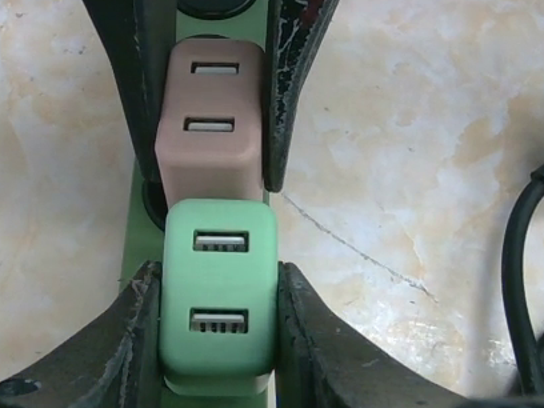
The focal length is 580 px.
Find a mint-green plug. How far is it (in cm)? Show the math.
Pixel: (218, 283)
Opposite edges: (215, 395), (223, 199)
Apparent size = √((223 − 215)² + (395 − 199)²) = 196 px
True size ≈ 4.3 cm
Depth = focal length × true size ÷ apparent size = 580 × 4.3 ÷ 196 = 12.7 cm
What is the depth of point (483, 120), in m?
0.247
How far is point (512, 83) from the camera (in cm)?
25.6
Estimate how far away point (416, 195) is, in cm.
23.0
